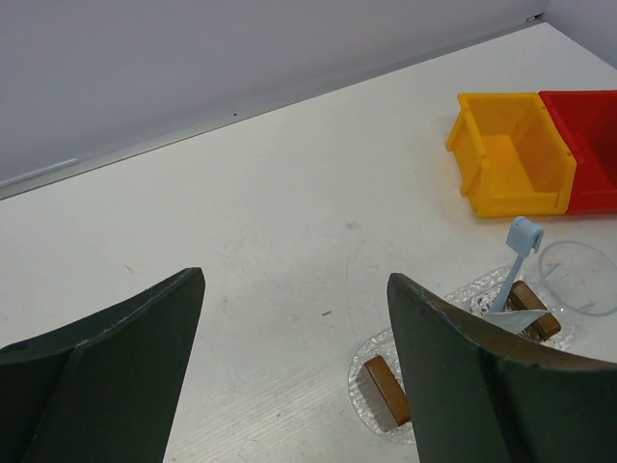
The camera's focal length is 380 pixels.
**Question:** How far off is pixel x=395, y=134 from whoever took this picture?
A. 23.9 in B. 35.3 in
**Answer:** A. 23.9 in

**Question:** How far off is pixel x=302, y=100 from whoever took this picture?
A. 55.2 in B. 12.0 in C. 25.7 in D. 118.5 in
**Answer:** C. 25.7 in

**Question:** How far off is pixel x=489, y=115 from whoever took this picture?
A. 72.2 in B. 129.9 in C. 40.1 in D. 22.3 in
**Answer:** D. 22.3 in

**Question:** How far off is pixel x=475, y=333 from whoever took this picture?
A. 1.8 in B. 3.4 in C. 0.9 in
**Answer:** B. 3.4 in

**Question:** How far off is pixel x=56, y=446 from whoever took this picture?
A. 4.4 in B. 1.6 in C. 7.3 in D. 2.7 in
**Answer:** D. 2.7 in

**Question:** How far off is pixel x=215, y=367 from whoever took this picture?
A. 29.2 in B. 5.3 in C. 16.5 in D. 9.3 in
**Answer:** C. 16.5 in

